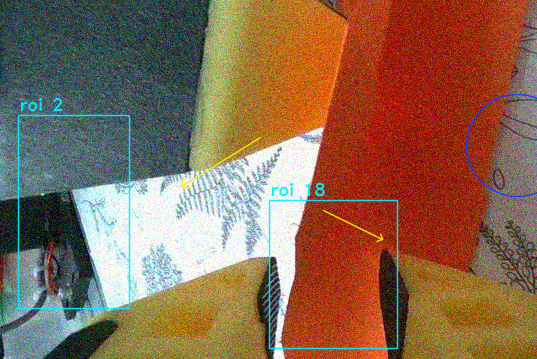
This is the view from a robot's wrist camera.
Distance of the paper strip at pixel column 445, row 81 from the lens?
91 mm
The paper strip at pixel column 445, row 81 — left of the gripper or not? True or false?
False
